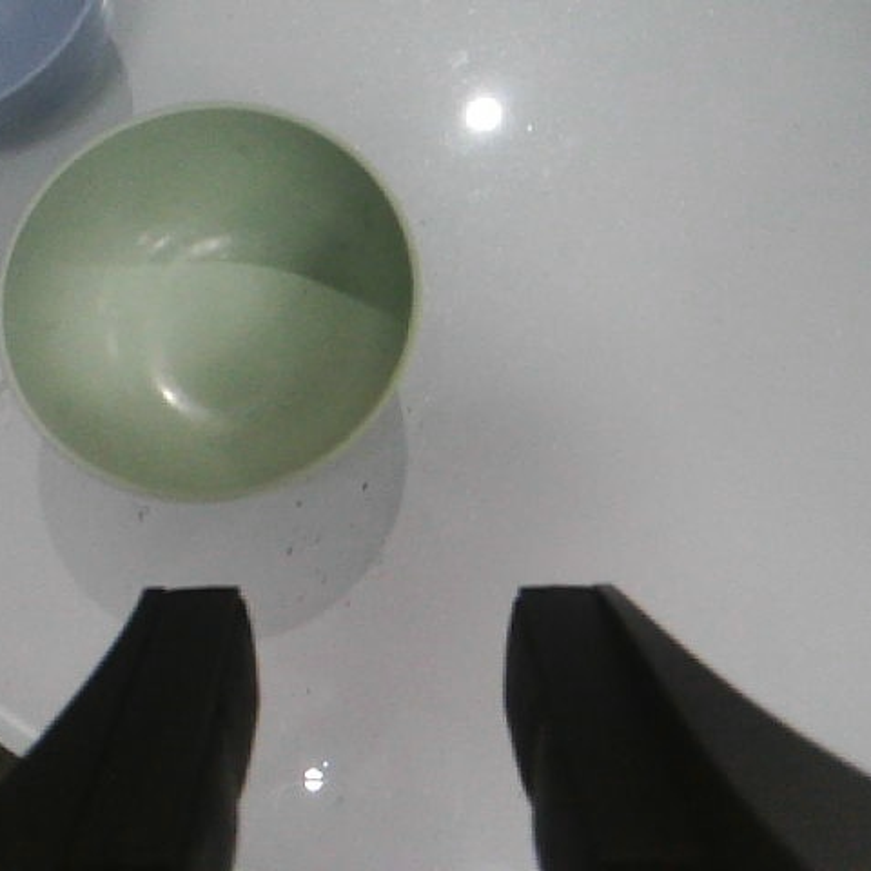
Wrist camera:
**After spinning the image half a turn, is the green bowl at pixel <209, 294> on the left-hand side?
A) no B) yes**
A

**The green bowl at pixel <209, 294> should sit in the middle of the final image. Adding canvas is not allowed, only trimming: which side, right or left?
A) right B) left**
A

